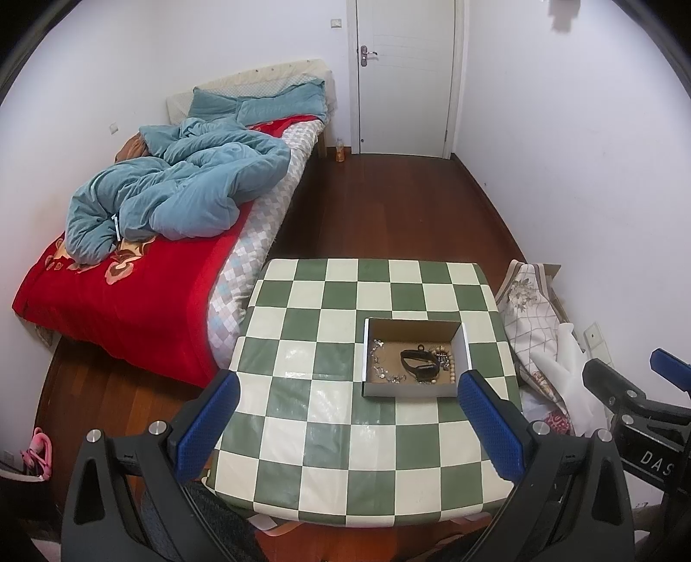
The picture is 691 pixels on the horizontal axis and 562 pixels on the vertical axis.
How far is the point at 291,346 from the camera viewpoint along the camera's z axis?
1.661 ft

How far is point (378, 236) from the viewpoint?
142.1 centimetres

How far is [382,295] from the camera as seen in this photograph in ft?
1.912

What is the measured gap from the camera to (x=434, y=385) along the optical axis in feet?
1.257

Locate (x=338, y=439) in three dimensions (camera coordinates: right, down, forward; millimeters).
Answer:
(-15, 241, 391)

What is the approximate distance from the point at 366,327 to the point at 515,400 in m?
0.331

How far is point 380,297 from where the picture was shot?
0.579m

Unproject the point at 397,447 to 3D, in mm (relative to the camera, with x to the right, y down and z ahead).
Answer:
(81, 252, 378)

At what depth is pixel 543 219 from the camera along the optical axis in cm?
98.0

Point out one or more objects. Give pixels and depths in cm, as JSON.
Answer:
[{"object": "checkered table", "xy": [302, 432], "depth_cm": 39.8}]

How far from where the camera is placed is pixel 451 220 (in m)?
1.523

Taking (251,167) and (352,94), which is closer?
(251,167)

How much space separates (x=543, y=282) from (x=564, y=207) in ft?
1.191

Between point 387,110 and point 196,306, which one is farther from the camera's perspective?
point 387,110

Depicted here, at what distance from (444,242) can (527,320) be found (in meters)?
0.727

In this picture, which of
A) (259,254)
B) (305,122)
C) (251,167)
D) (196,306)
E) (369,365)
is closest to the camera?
(369,365)

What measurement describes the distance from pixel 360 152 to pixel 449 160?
849 mm

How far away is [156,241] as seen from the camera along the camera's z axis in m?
0.686
